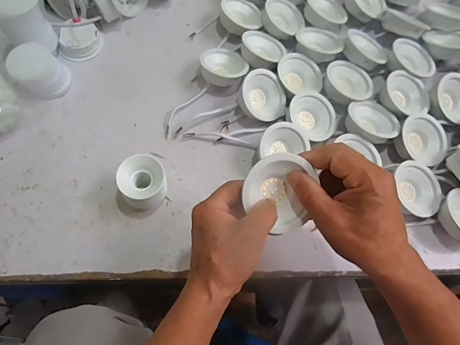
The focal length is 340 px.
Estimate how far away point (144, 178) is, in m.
0.399
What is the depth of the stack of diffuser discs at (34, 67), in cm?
48.4
